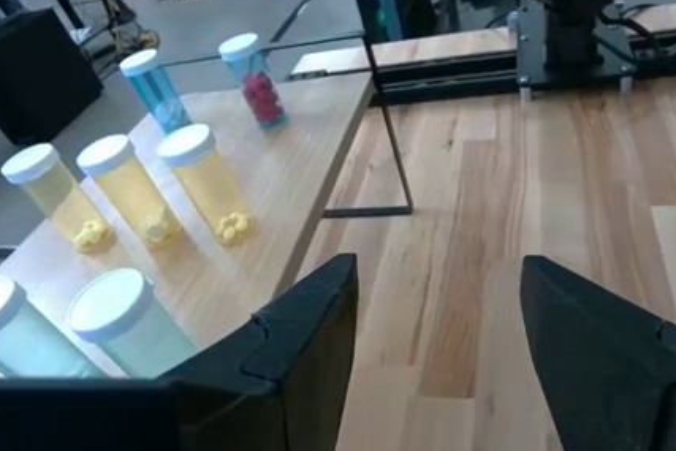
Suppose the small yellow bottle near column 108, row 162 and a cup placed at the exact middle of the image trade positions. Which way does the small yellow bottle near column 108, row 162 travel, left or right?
right
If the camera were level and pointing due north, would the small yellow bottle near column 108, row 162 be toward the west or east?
west
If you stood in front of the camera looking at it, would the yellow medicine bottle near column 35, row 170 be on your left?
no
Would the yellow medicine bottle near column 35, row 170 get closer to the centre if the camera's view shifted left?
yes
